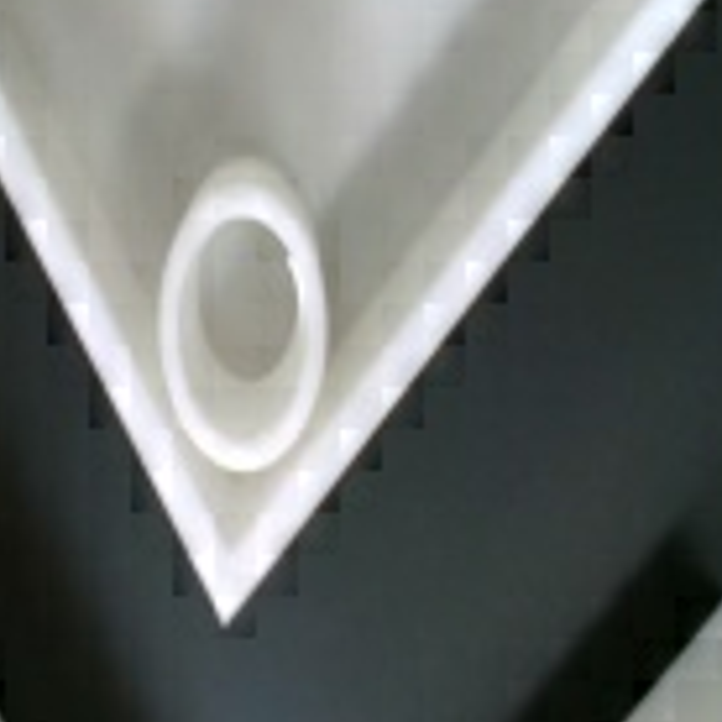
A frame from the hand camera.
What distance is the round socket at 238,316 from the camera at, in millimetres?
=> The round socket at 238,316 sits about 185 millimetres away.
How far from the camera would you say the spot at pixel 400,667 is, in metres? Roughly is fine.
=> 0.20 metres or so.
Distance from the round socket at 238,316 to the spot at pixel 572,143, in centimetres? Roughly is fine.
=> Roughly 7 centimetres.
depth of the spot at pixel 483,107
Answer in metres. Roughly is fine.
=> Roughly 0.18 metres from the viewpoint.
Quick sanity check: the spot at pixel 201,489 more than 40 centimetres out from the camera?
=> no
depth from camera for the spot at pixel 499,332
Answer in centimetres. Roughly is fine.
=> Depth: 19 centimetres.
